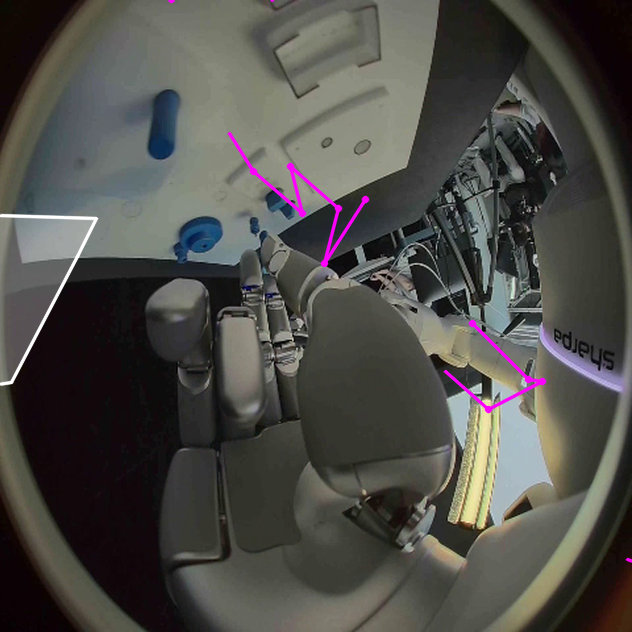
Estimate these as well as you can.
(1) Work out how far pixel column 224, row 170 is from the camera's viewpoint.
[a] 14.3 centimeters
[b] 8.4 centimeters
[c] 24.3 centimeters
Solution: a
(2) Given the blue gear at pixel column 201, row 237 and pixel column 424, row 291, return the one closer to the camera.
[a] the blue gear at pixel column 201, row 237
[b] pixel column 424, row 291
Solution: a
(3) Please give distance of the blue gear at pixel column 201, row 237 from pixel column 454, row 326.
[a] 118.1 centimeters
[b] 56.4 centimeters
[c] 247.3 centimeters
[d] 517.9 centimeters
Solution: b
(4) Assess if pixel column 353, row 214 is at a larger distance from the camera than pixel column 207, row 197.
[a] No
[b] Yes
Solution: b
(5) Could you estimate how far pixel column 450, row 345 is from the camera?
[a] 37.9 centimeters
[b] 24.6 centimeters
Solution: a
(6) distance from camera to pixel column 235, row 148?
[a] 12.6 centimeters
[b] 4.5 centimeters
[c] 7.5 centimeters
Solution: a
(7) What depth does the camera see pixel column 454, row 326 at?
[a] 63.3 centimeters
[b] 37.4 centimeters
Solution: b
